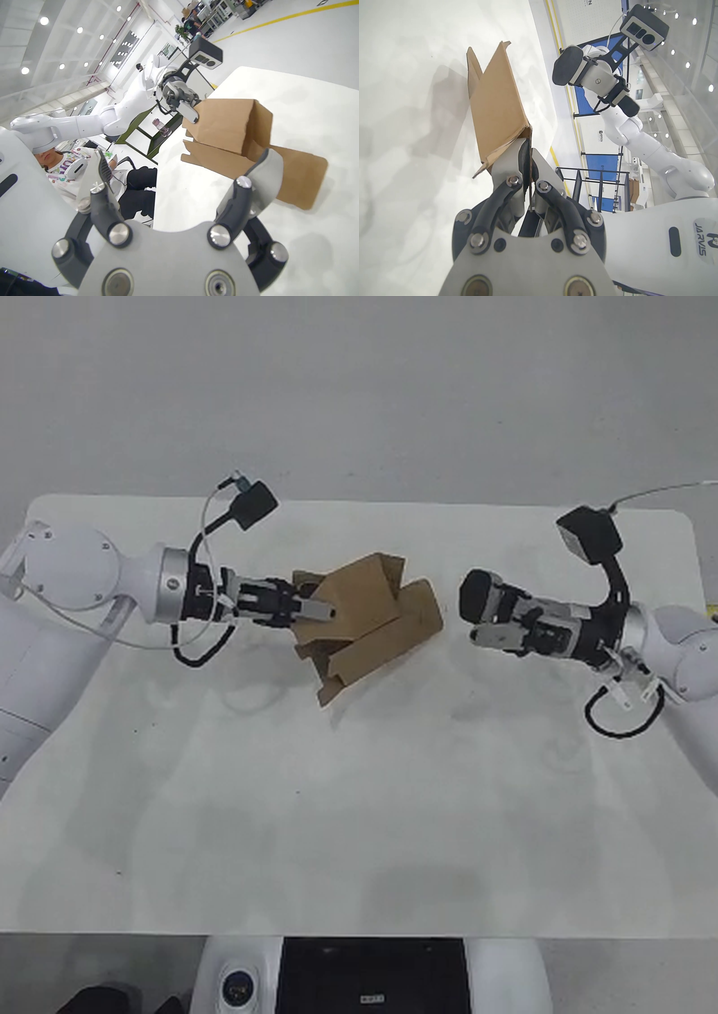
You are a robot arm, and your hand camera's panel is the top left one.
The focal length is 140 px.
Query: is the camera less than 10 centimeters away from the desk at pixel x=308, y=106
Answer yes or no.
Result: no
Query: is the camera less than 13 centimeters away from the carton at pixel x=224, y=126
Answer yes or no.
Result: no
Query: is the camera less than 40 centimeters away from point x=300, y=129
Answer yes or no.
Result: yes
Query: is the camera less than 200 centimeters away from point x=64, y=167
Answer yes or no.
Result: yes
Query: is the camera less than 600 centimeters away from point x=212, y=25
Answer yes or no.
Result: yes
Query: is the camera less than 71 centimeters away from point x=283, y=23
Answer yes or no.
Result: no
